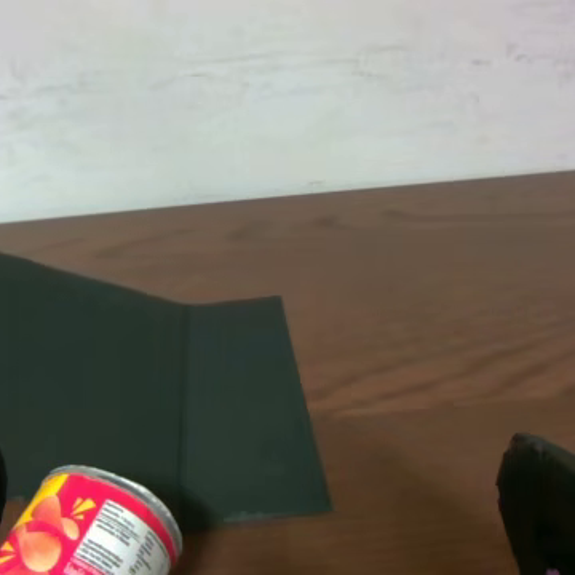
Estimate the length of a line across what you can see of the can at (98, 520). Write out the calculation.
Actual span: about 6.1 cm
Edge pixels: (18, 520), (174, 520)
Apparent span = 174 - 18 = 156 px
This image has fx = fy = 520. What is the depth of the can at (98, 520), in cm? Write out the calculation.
Depth = focal length * actual span / apparent span = 520 * 6.1 / 156 = 20.3 cm
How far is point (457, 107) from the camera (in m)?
0.58
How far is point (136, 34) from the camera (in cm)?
52.4
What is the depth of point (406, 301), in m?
0.41
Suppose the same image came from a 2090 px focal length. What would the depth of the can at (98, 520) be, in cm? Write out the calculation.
Depth = focal length * actual span / apparent span = 2090 * 6.1 / 156 = 81.7 cm
